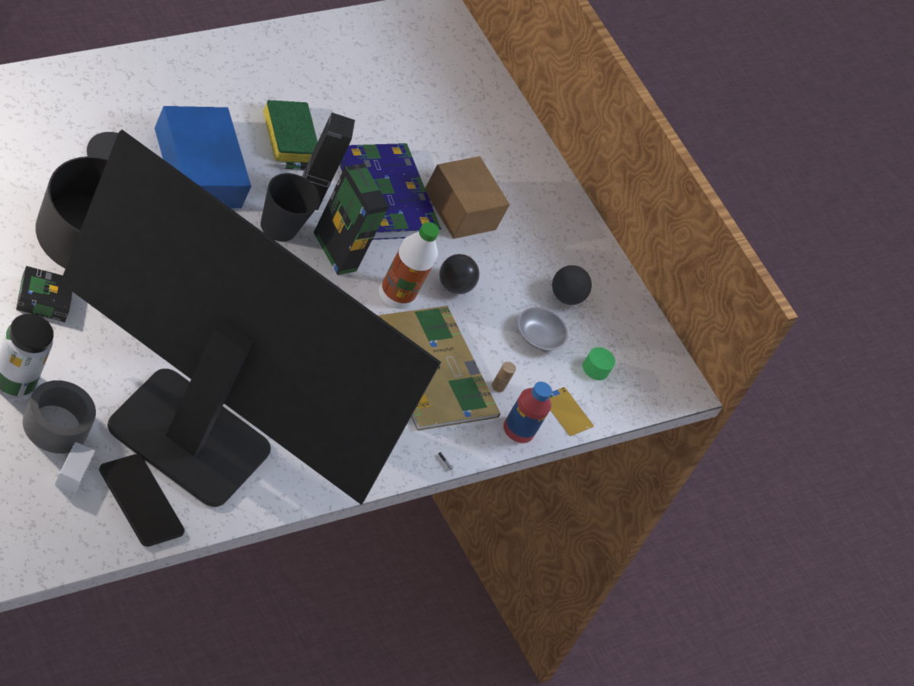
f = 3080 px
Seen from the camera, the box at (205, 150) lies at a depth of 5.0 m.
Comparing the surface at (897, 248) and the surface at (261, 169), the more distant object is the surface at (897, 248).
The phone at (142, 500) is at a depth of 4.6 m.
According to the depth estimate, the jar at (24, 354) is 4.6 m from the camera.
